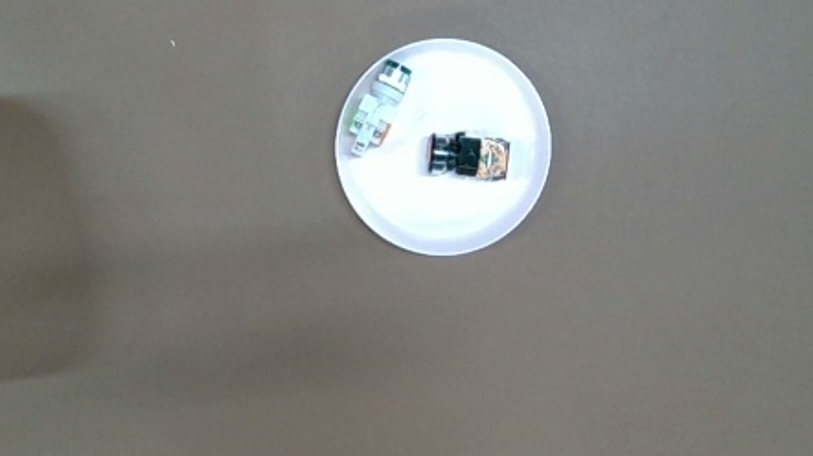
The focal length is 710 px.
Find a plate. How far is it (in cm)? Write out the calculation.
Location: (469, 89)
Edges: (335, 147), (550, 147)
Span in pixels = 550 - 335 = 215 px
Actual span ≈ 18.6 cm
Distance from the camera = focal length * actual span / span in pixels = 710 * 18.6 / 215 = 61.4 cm
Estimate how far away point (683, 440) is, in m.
0.660
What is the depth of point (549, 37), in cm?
61.3
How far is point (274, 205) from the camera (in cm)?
63.8
